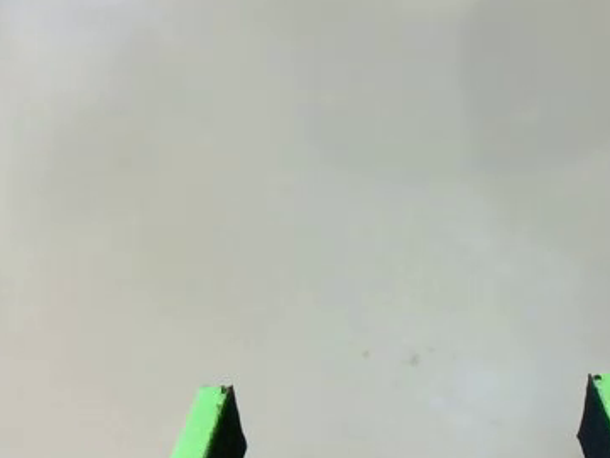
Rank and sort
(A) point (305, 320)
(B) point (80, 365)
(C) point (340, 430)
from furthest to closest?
(B) point (80, 365)
(A) point (305, 320)
(C) point (340, 430)

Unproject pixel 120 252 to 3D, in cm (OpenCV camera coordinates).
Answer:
(-12.6, 1.6, 40.9)

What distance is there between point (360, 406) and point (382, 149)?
0.152 metres

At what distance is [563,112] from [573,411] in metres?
0.172

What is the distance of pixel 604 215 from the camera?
0.303 m

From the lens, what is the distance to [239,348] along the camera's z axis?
0.349 metres

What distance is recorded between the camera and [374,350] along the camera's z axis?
1.052 ft

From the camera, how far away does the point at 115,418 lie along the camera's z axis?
1.184ft

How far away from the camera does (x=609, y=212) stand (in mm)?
303

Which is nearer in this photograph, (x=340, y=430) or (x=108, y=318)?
(x=340, y=430)

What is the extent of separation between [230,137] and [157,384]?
0.168 meters

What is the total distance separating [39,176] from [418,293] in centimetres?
32.4

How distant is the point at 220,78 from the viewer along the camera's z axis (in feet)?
1.439

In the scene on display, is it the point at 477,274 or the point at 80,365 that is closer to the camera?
the point at 477,274

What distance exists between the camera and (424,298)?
0.322 m

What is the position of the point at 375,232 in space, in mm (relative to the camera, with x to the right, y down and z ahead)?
(40, 2, 347)

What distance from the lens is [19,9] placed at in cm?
60.1

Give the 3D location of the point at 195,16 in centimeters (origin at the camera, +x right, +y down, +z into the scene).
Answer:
(-9.3, -17.3, 48.0)

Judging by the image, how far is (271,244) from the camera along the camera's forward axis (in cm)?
36.9

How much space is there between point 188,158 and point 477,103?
0.642ft

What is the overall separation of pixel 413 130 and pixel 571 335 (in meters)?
0.154

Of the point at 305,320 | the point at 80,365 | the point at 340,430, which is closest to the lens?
the point at 340,430

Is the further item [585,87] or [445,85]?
[445,85]
